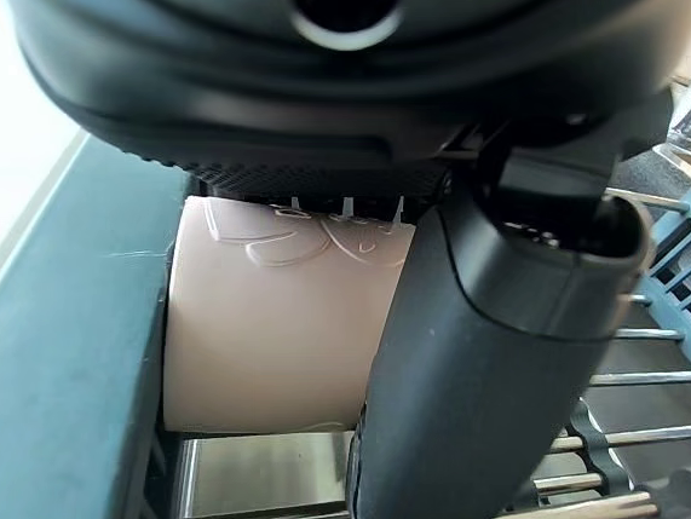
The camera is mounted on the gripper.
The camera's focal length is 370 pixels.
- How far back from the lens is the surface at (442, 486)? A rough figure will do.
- 0.07 metres
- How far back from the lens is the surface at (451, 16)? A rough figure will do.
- 0.04 metres
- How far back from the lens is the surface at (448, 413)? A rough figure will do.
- 0.07 metres
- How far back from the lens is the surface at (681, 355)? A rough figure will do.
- 0.27 metres
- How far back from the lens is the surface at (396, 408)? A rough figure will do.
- 0.07 metres
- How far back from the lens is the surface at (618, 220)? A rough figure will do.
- 0.06 metres
